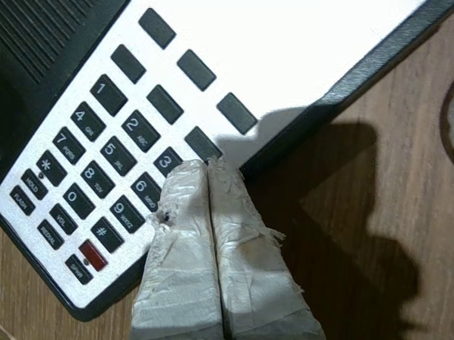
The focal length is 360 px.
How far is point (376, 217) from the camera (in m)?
0.158
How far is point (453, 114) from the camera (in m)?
0.132
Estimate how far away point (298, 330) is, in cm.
6.7
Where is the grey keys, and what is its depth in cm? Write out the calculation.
Position in the image: (105, 153)
Opposite edges: (106, 143), (130, 169)
Size in pixels = √((130 - 106)² + (169 - 143)²) = 35 px
Real size ≈ 1.5 cm
Distance from the camera = focal length · real size / size in pixels = 360 · 1.5 / 35 = 15.4 cm
